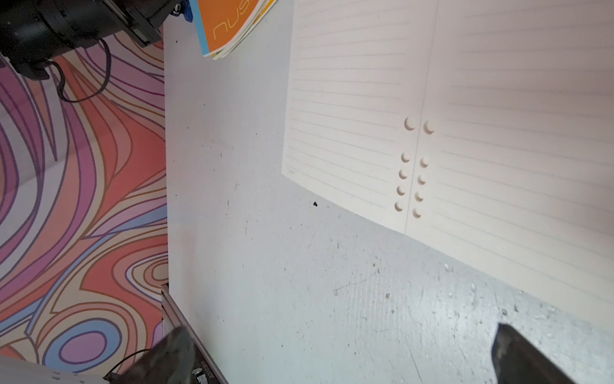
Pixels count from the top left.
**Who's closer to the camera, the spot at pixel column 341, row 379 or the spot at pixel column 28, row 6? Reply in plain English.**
Should be the spot at pixel column 341, row 379.

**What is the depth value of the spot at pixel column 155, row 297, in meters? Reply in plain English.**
Estimated at 0.766 m.

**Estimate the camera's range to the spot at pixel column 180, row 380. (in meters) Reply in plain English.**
0.097 m, roughly.

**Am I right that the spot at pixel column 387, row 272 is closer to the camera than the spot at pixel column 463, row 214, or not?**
no

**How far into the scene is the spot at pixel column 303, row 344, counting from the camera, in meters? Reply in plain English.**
That's 0.302 m.

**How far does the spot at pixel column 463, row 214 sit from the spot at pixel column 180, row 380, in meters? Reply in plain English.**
Roughly 0.139 m.

